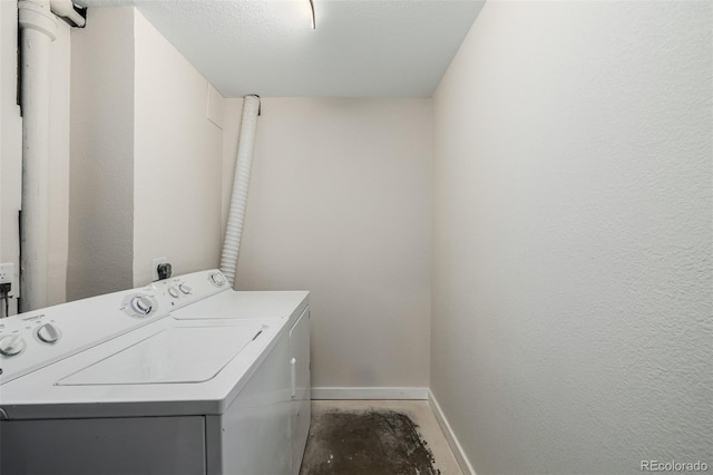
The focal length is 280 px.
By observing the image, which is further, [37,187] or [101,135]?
[101,135]

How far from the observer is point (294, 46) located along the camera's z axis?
162cm

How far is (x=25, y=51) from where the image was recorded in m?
1.12

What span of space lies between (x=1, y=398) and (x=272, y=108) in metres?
2.15

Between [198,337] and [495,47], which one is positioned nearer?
[198,337]

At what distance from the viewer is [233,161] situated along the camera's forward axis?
2.24 meters

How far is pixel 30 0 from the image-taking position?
3.66 ft

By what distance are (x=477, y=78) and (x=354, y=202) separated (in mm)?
1163

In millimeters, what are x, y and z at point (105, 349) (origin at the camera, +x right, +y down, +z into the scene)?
(-807, 359, 884)

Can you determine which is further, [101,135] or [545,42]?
[101,135]

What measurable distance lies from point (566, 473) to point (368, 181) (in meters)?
1.90

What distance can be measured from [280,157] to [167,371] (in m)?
1.82

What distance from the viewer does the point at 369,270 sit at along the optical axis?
2.23 m

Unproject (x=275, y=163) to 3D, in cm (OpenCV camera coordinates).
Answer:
(-65, -60, 222)

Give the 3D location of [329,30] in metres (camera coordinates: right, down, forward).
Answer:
(-0.15, -1.12, 1.49)

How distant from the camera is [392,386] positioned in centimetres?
222

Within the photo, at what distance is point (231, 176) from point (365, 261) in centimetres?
130

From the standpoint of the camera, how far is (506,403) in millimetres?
1126

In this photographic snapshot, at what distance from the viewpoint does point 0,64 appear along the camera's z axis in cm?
106

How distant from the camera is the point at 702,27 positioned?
0.50 metres

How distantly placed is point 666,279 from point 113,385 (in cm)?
123

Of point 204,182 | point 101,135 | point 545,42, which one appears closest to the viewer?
point 545,42

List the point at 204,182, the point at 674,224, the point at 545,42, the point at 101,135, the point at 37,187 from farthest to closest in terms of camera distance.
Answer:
the point at 204,182
the point at 101,135
the point at 37,187
the point at 545,42
the point at 674,224
